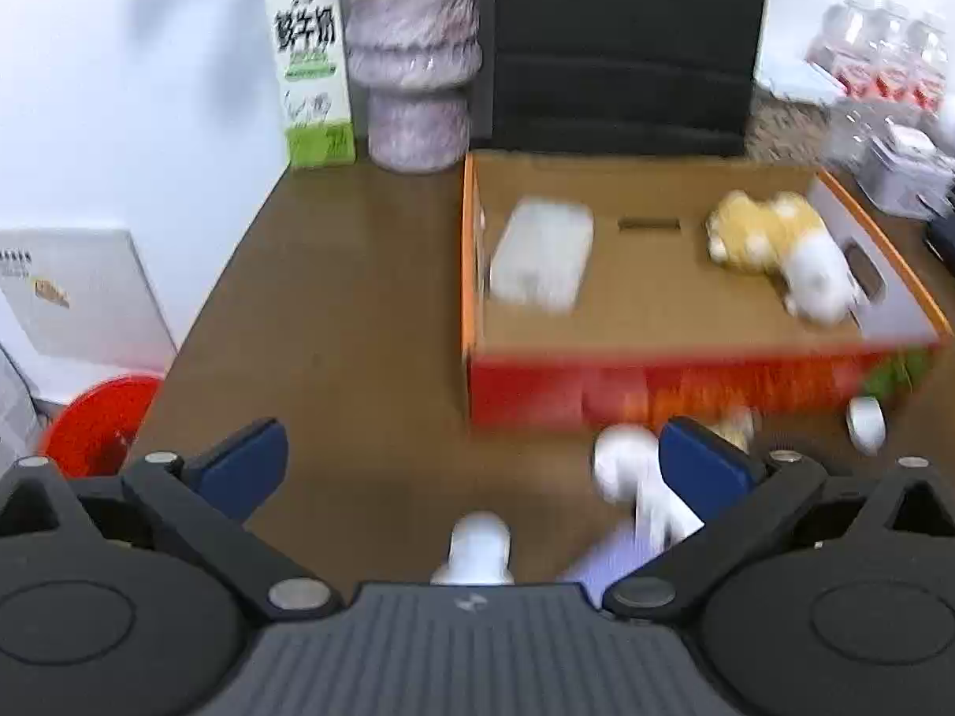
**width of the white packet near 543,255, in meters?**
0.069m.

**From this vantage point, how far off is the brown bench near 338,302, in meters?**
0.443m.

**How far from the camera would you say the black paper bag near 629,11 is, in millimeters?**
481mm.

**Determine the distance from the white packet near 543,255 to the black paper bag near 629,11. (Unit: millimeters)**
247mm.

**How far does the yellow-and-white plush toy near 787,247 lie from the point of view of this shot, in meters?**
0.425m.

